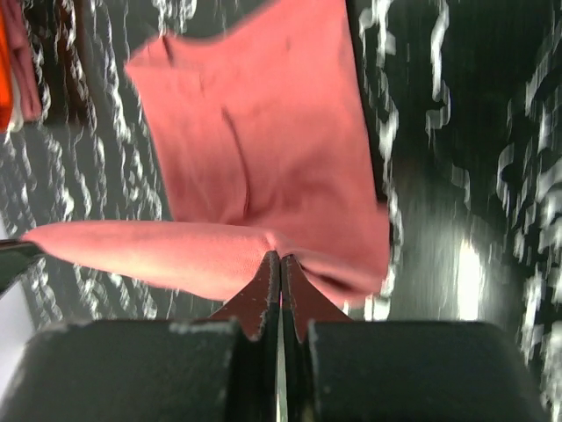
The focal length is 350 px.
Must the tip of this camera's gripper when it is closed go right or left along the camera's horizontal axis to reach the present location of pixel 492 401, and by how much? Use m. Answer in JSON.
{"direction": "right", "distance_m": 0.020}

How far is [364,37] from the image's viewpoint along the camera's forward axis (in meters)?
0.263

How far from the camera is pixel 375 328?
34mm

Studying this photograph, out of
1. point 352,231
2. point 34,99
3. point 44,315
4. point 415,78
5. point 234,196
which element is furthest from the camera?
point 44,315

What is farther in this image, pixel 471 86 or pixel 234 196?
pixel 234 196

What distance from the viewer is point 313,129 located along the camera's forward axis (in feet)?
0.954

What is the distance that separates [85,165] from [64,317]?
0.321 metres

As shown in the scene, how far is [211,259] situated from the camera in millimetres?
191

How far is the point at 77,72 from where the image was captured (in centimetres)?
43.4

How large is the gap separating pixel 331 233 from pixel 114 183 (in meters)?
0.316

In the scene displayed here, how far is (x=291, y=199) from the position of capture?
31.3 cm

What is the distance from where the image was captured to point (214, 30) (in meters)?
0.323

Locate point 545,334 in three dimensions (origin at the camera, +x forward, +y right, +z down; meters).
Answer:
(0.254, 0.195, 0.089)

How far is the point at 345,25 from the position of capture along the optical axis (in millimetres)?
263

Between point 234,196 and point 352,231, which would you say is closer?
point 352,231

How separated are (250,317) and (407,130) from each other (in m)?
0.229

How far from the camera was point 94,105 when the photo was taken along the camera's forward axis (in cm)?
43.4

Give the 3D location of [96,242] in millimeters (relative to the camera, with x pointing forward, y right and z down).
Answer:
(256, -141, 21)

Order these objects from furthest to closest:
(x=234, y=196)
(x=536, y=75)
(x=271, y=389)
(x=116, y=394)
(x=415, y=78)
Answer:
(x=234, y=196)
(x=415, y=78)
(x=536, y=75)
(x=271, y=389)
(x=116, y=394)

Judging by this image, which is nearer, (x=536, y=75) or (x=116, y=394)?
(x=116, y=394)

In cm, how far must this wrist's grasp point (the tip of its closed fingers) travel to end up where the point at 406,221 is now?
16.9

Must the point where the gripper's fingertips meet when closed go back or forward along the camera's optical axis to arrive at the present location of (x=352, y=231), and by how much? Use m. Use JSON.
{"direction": "forward", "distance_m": 0.138}

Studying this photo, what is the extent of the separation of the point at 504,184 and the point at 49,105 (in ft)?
1.836

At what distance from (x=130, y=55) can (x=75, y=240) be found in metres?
0.233

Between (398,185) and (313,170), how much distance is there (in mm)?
72

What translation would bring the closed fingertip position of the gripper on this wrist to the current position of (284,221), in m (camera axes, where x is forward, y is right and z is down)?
(0.167, 0.001, -0.014)

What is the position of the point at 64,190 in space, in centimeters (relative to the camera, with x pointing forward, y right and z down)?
(51.6, -33.3, -3.7)
